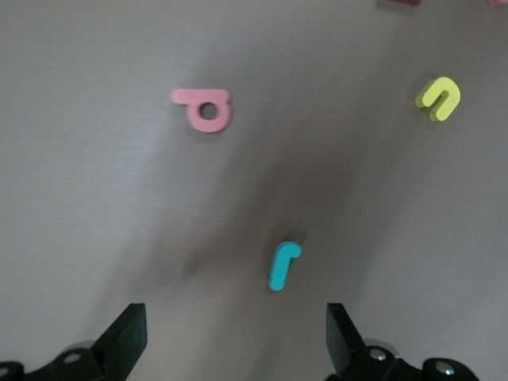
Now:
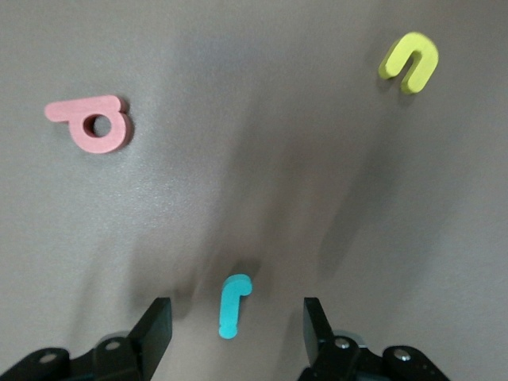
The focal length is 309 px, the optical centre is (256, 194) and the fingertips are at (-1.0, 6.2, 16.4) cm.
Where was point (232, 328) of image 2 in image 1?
[281, 282]
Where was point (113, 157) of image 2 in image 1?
[211, 136]
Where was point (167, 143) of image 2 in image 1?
[254, 131]
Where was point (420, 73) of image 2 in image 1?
[446, 107]
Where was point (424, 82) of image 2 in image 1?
[447, 114]
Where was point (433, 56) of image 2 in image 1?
[457, 96]
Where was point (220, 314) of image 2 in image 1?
[271, 270]
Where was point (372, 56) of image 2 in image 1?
[412, 90]
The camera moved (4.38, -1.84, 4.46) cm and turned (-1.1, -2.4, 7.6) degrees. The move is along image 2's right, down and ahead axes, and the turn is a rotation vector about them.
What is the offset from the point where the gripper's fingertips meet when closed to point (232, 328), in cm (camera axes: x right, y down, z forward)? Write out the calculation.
In image 1: (281, 282)
Lens distortion: small
Corrected for the turn = (281, 282) rotated by (1.1, 2.4, -7.6) degrees = (305, 271)
Parallax in x = 305 - 232 = 73 px
Pixels from centre = 305 - 256 = 49 px
Depth = (focal length * move right - pixels from centre * move ahead) / parallax = (309 * 4.38 - 49 * 4.46) / 73 = (1353.42 - 218.54) / 73 = 1134.88 / 73 = 15.5 cm
Right of the camera = (x - centre x) * depth / focal length = (232 - 256) * 15.5 / 309 = -1.2 cm
Down from the camera = (y - centre y) * depth / focal length = (328 - 194) * 15.5 / 309 = 6.7 cm
Offset = (right, down, depth) - fingertips = (-1.2, 6.7, 15.5) - (-1.0, 6.2, 16.4) = (-0.2, 0.5, -0.9) cm
Would the fingertips close on that exact spot? yes
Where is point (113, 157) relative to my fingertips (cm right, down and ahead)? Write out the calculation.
In image 1: (211, 136)
Lens distortion: small
Corrected for the turn = (211, 136) rotated by (1.1, 2.4, -7.6) degrees = (216, 136)
Parallax in x = 216 - 113 = 103 px
Pixels from centre = 216 - 256 = -40 px
Depth = (focal length * move right - pixels from centre * move ahead) / parallax = (309 * 4.38 - (-40) * 4.46) / 103 = (1353.42 - (-178.4)) / 103 = 1531.82 / 103 = 14.9 cm
Right of the camera = (x - centre x) * depth / focal length = (113 - 256) * 14.9 / 309 = -6.9 cm
Down from the camera = (y - centre y) * depth / focal length = (157 - 194) * 14.9 / 309 = -1.8 cm
Offset = (right, down, depth) - fingertips = (-6.9, -1.8, 14.9) - (-1.0, 6.2, 16.4) = (-5.9, -8.0, -1.5) cm
Would the fingertips close on that exact spot? no
